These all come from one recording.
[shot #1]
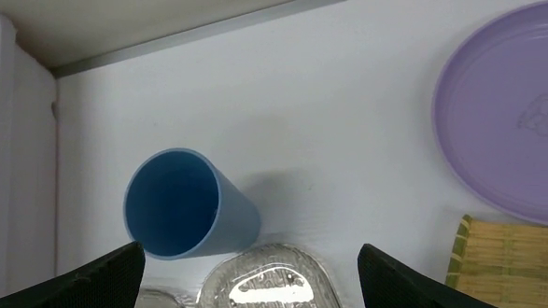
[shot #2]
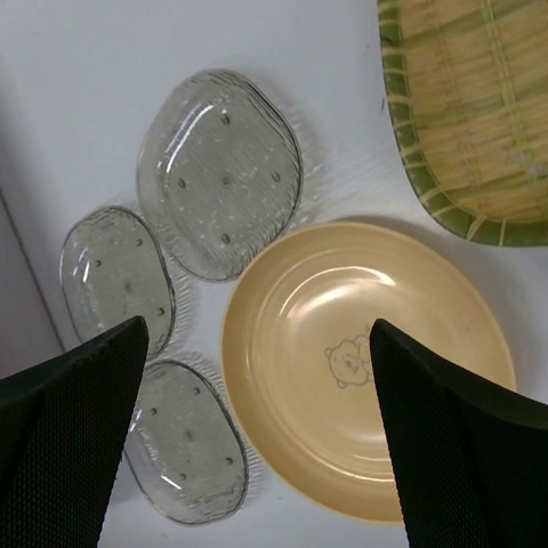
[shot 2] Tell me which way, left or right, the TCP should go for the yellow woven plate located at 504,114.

Right

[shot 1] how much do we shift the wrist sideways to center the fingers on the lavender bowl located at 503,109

Right by 22.1cm

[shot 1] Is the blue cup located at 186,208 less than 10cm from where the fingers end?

Nope

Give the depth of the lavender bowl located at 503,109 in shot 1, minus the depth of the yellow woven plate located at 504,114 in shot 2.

9.1cm

